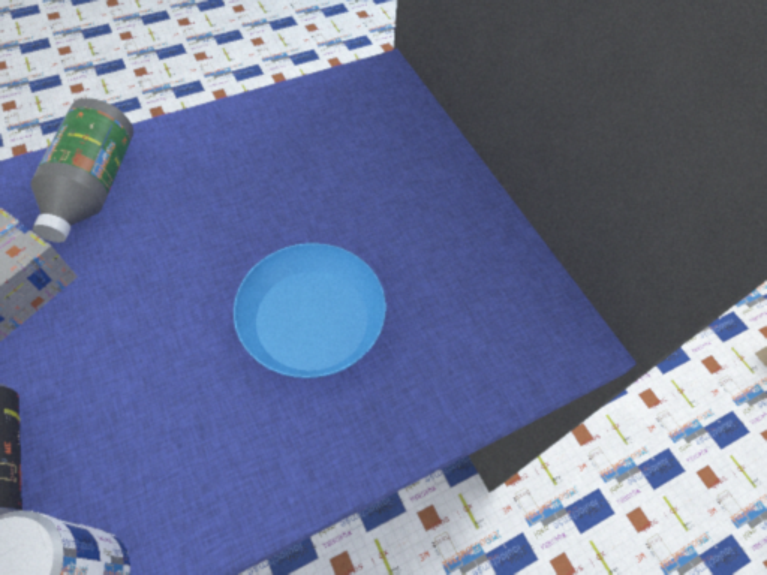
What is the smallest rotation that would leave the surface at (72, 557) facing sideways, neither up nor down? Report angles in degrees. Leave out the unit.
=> 0
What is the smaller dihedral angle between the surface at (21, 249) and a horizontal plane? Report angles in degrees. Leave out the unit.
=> 0
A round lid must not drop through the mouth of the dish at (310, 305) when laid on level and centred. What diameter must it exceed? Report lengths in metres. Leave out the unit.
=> 0.142
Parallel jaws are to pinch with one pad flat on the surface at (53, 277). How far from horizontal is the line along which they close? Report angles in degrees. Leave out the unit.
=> 0
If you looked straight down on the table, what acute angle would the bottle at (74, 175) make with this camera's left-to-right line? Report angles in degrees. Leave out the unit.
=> 86
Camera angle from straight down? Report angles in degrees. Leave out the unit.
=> 30
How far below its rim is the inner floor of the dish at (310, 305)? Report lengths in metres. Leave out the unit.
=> 0.027
